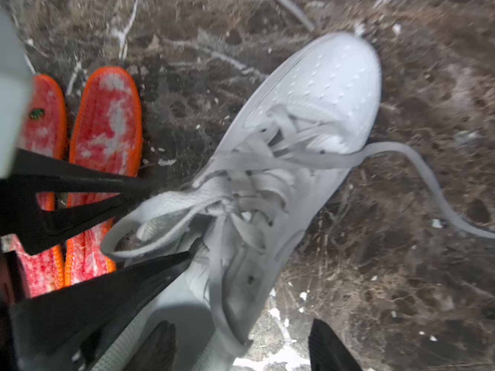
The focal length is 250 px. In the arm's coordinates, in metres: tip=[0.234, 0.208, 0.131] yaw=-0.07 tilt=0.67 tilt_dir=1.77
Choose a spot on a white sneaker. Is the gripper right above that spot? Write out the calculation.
White sneaker: pixel (291, 148)
Spot straight below the gripper: (253, 310)
Gap right in the image ≈ 0.020 m
Gap up in the image ≈ 0.080 m
Image right, in the arm's axes = (cos(yaw), sin(yaw)) = (cos(-0.07), sin(-0.07)) = (0.998, -0.070)
Image up, in the arm's axes = (-sin(yaw), cos(yaw)) = (0.070, 0.998)
Move = gap right × image right + gap up × image up = 0.020 × (0.998, -0.070) + 0.080 × (0.070, 0.998) = (0.026, 0.078) m
Target = tip + move = (0.234, 0.208) + (0.026, 0.078) = (0.260, 0.286) m
Distance to move = √(0.026² + 0.078²) = 0.082 m
Lined up (within 0.02 m)? 0.082 ≥ 0.02, so no
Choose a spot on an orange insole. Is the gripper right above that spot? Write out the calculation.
Orange insole: pixel (106, 138)
Spot straight below the gripper: (253, 310)
Gap right in the image ≈ -0.158 m
Gap up in the image ≈ 0.121 m
Image right, in the arm's axes = (cos(yaw), sin(yaw)) = (cos(-0.07), sin(-0.07)) = (0.998, -0.070)
Image up, in the arm's axes = (-sin(yaw), cos(yaw)) = (0.070, 0.998)
Move = gap right × image right + gap up × image up = -0.158 × (0.998, -0.070) + 0.121 × (0.070, 0.998) = (-0.149, 0.132) m
Target = tip + move = (0.234, 0.208) + (-0.149, 0.132) = (0.085, 0.340) m
Distance to move = √((-0.149)² + 0.132²) = 0.199 m
Lined up (within 0.02 m)? 0.199 ≥ 0.02, so no
